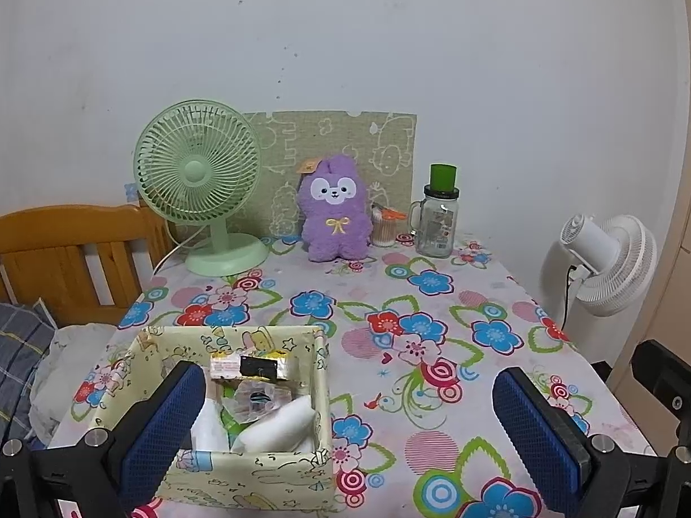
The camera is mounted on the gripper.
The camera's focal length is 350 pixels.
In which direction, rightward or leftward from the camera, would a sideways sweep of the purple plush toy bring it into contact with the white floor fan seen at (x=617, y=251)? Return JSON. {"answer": "rightward"}
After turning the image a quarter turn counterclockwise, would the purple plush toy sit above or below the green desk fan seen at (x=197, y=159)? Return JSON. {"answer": "above"}
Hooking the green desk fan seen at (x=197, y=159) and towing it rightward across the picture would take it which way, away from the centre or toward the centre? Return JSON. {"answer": "toward the centre"}
